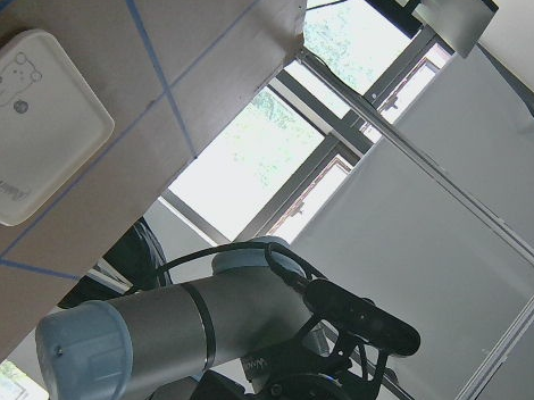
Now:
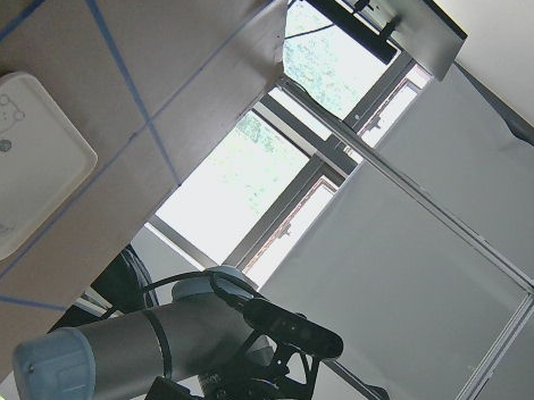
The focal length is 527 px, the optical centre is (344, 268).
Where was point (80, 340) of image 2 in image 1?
moved
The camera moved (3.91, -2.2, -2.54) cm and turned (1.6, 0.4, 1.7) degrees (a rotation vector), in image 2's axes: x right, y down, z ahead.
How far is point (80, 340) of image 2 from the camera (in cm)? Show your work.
In image 1: it moved, so can't triangulate
Depth ≈ 45.0 cm
